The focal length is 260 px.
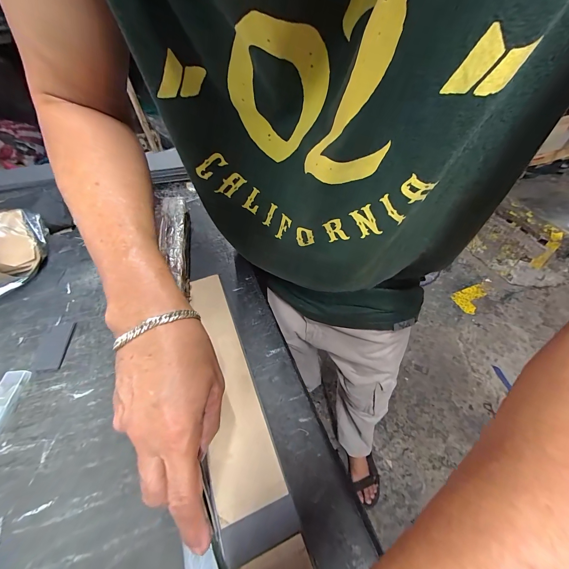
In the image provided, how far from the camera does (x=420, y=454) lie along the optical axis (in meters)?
0.966

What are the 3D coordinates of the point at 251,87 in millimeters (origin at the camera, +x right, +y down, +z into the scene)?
(-25, -147, 191)

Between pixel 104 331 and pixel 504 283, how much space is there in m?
1.817

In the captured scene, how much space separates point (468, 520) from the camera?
0.087 m

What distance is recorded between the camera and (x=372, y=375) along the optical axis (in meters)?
0.541

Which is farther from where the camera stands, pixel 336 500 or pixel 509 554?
pixel 336 500

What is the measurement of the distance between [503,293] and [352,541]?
164.6cm

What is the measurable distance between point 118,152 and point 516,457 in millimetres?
331

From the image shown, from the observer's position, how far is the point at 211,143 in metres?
0.233

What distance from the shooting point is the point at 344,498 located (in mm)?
222

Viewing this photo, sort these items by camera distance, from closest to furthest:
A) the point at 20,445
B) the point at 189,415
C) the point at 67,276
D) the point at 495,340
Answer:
the point at 189,415 < the point at 20,445 < the point at 67,276 < the point at 495,340

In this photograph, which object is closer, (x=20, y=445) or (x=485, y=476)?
(x=485, y=476)

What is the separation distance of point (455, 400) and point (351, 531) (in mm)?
1171

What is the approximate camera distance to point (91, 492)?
0.772ft

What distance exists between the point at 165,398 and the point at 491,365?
1.458 m

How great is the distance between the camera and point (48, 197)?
515 mm

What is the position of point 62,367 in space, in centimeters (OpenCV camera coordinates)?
(-26.8, 10.0, 30.9)

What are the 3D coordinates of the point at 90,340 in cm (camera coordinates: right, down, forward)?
(-25.0, 7.2, 33.0)

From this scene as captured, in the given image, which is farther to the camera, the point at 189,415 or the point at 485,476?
the point at 189,415

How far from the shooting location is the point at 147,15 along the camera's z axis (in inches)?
6.29

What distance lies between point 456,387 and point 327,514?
1.203 m

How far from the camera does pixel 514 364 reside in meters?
1.149

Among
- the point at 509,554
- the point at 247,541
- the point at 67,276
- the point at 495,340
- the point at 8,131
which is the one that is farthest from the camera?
the point at 8,131
